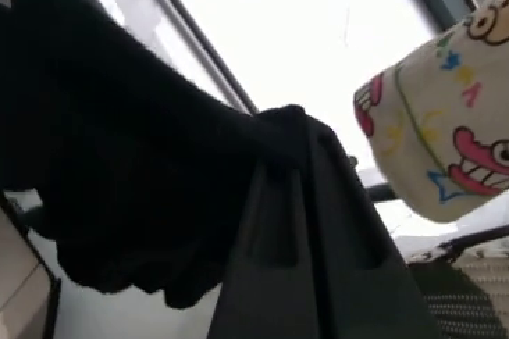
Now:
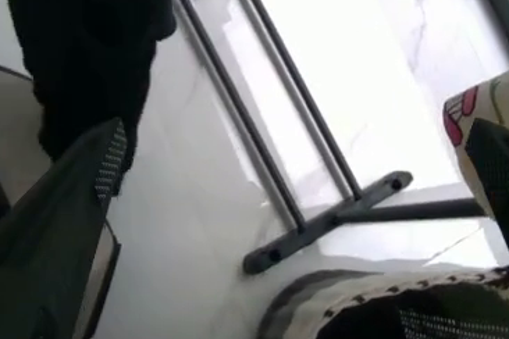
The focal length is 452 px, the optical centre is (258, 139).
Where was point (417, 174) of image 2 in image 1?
[360, 159]
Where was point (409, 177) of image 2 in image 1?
[355, 161]
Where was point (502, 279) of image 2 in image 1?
[449, 254]
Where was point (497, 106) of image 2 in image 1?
[402, 92]
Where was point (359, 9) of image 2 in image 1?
out of view
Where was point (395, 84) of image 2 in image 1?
[329, 70]
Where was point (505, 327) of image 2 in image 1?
[463, 297]
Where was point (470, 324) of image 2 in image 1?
[431, 299]
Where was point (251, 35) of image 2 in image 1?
[175, 39]
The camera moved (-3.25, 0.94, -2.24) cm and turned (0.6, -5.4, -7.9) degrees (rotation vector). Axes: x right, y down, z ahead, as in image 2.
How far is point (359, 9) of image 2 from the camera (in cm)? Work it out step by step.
In image 1: out of view, so can't triangulate
Depth ≈ 93.1 cm
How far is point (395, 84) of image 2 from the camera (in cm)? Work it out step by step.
In image 1: (329, 70)
Lens distortion: small
Without the rotation = (329, 70) rotated by (-0.6, 5.4, 7.9) degrees = (382, 87)
Parallax in x = 382 - 395 = -13 px
Pixels from centre = 382 - 258 = 124 px
Depth = (focal length * move right - pixels from centre * move ahead) / parallax = (452 * (-3.25) - 124 * (-2.24)) / (-13) = (-1469 - (-277.76)) / (-13) = -1191.24 / (-13) = 91.6 cm
